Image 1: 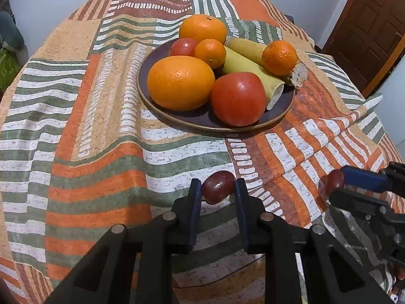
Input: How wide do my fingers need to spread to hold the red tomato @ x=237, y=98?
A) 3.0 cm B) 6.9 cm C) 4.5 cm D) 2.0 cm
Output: C
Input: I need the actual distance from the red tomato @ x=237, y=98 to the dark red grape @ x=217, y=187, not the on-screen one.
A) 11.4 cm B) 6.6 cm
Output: B
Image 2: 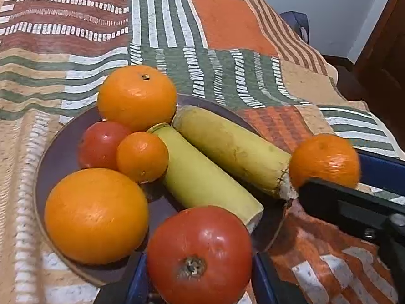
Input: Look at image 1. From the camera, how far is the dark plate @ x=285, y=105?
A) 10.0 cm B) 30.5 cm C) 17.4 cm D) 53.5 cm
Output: C
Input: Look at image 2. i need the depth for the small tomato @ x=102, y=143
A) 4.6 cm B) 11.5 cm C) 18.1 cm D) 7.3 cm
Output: C
